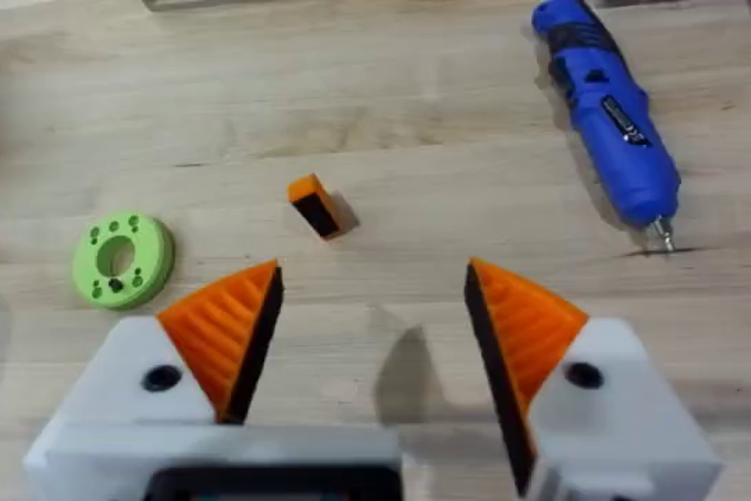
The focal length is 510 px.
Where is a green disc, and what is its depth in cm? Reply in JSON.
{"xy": [120, 280], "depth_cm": 43.5}
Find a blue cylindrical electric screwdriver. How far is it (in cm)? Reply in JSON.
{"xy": [608, 102], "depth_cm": 37.3}
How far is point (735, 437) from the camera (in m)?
0.329
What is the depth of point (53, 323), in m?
0.457
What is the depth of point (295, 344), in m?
0.406
